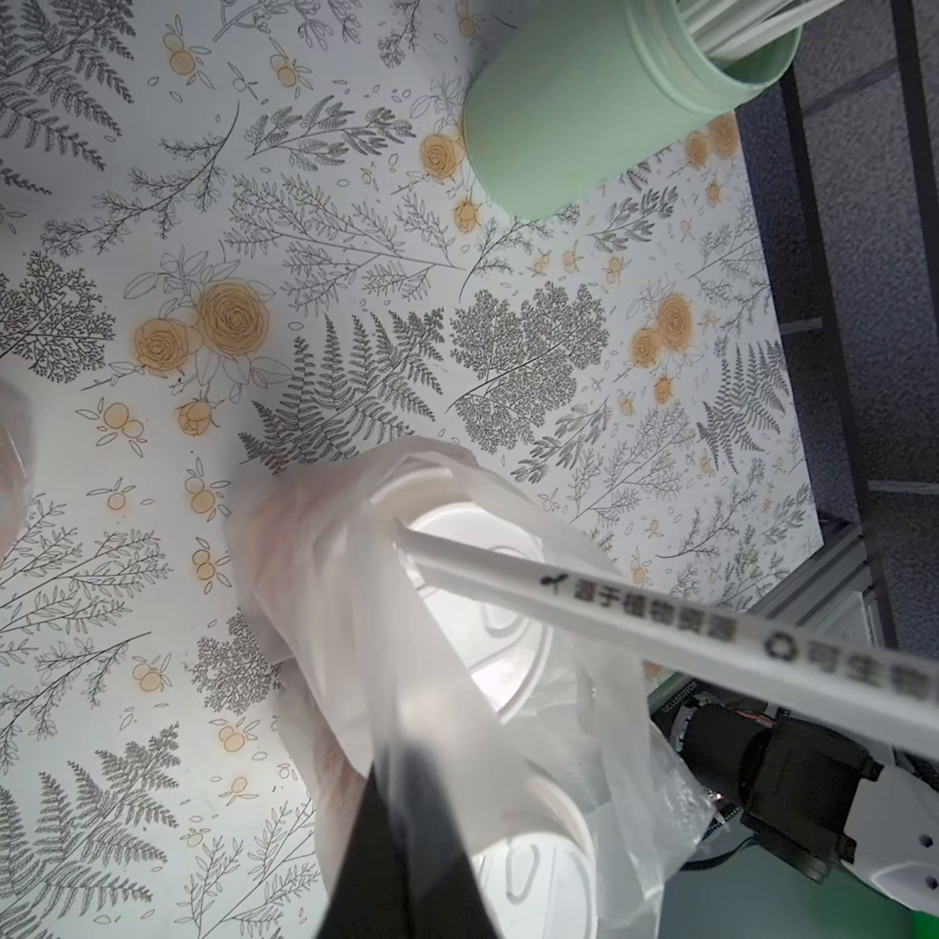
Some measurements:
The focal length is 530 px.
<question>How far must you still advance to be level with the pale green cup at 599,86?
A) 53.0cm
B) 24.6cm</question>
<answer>B)</answer>
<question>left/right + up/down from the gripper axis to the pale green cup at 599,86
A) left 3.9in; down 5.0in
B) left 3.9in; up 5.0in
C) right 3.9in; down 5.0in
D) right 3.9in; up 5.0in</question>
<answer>D)</answer>
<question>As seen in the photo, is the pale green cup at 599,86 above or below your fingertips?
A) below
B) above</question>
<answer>B)</answer>
